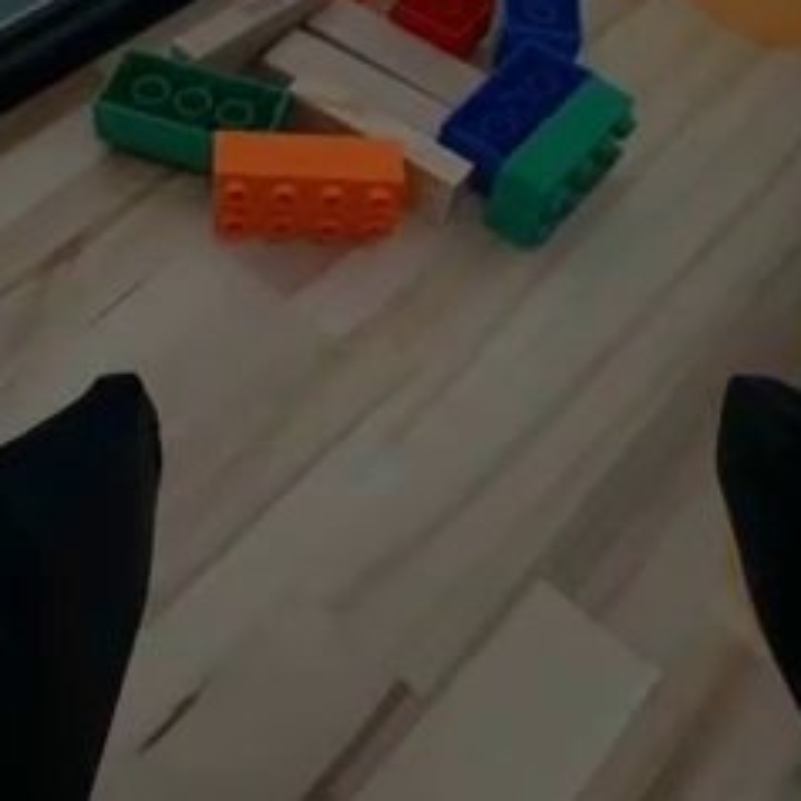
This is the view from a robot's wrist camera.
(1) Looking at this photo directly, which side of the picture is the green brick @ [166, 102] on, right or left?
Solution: Left
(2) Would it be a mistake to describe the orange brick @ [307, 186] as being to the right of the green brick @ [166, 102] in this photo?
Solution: No
